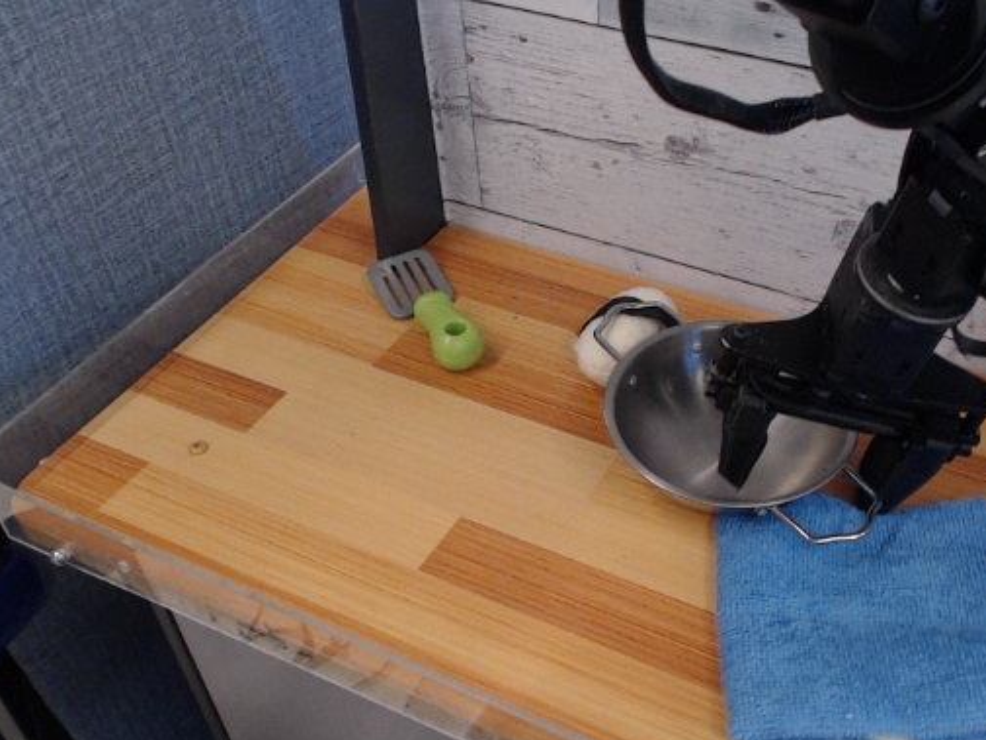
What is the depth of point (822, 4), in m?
0.238
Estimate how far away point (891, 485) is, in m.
0.440
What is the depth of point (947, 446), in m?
0.421
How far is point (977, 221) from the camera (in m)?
0.344
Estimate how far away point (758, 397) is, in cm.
41.4
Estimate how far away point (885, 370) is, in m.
0.398
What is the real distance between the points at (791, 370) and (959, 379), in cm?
6.3
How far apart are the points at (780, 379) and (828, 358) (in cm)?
2.3
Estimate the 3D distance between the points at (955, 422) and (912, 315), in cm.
7.1
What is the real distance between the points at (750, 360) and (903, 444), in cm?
6.7
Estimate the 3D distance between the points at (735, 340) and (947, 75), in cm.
16.1
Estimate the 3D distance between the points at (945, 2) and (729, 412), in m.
0.199
